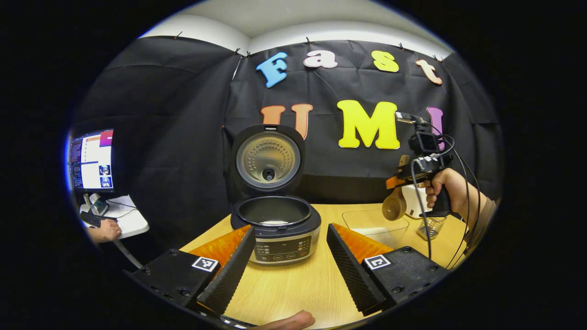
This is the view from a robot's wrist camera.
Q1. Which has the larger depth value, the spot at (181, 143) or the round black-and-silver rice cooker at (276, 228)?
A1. The spot at (181, 143)

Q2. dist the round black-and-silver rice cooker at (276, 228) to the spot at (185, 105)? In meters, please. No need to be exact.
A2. Approx. 0.93 m

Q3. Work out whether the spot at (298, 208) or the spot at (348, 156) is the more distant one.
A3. The spot at (348, 156)

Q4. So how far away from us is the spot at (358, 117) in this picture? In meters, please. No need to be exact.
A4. Approx. 0.66 m

